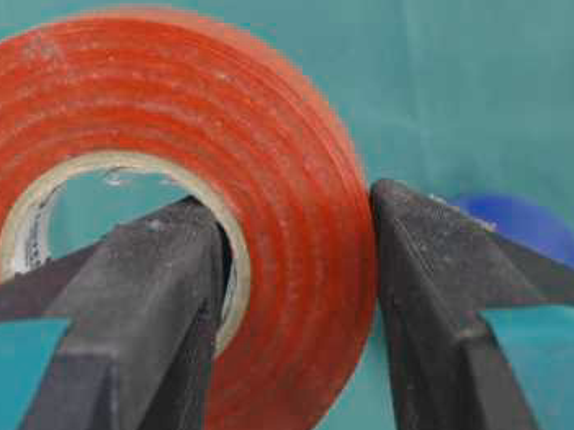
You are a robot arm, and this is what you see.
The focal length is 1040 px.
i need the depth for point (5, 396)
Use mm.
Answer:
About 87 millimeters
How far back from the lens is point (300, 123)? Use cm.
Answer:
About 14.4 centimeters
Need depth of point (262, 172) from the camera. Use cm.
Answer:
About 14.7 centimeters
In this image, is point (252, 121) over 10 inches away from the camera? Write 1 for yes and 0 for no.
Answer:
0
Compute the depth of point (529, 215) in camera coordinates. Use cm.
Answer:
About 38.9 centimeters
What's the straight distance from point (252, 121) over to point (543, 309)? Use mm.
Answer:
About 57 millimeters
